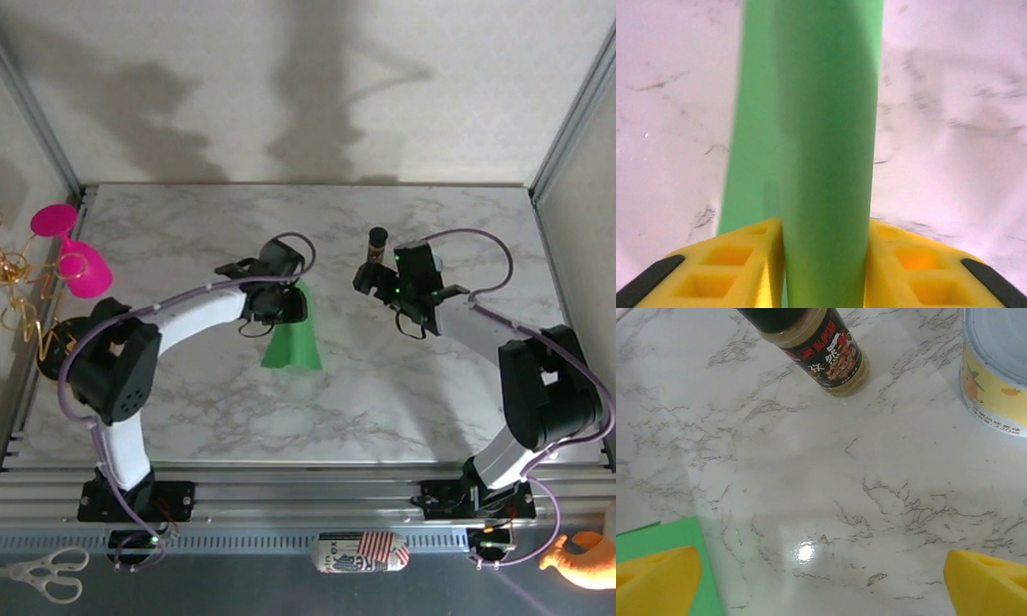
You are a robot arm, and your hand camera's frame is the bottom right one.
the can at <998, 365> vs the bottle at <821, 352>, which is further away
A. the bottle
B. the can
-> A
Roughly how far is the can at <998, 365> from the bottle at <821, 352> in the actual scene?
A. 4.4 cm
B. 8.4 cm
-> B
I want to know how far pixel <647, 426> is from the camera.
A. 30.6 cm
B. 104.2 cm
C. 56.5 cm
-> A
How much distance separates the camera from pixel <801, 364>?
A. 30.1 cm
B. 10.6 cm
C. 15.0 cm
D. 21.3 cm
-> C
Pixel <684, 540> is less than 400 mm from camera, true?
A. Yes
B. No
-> A
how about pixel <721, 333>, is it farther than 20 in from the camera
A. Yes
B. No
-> B
